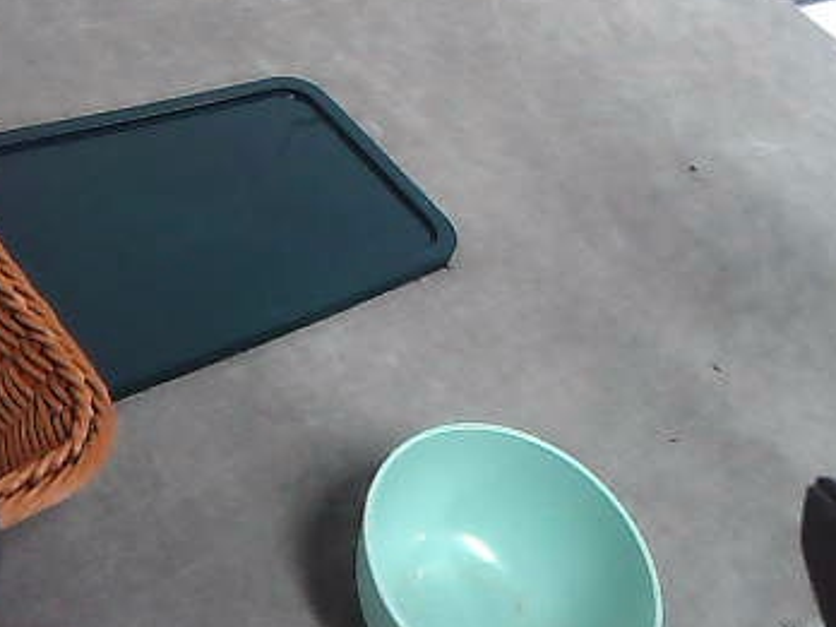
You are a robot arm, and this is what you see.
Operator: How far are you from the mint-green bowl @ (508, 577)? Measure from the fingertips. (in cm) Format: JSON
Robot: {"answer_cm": 35}
